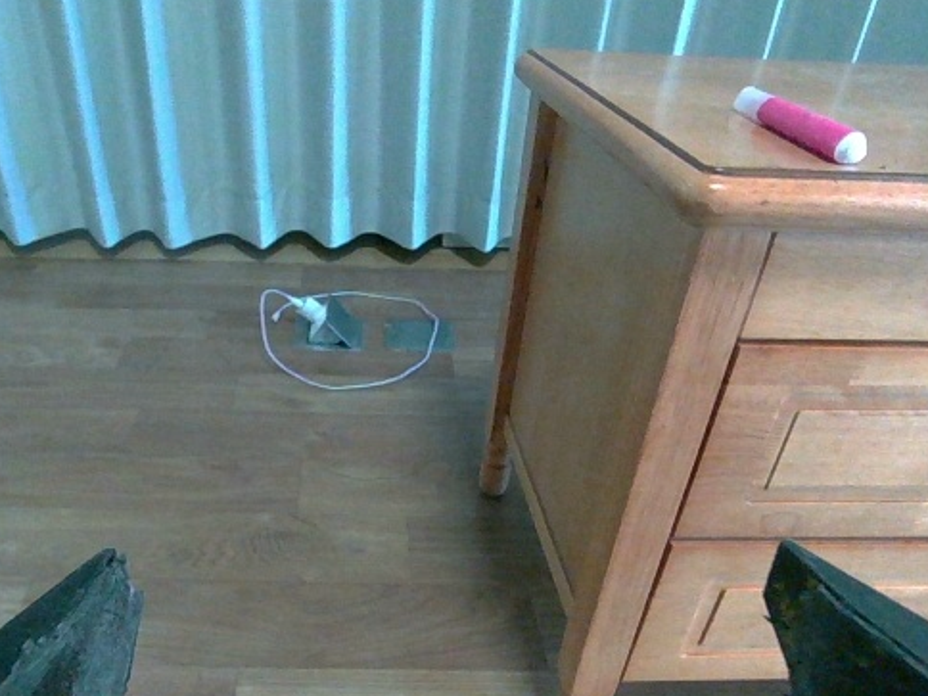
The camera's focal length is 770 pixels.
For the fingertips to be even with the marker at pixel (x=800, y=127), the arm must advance 0.356 meters.
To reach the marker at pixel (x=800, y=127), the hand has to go right.
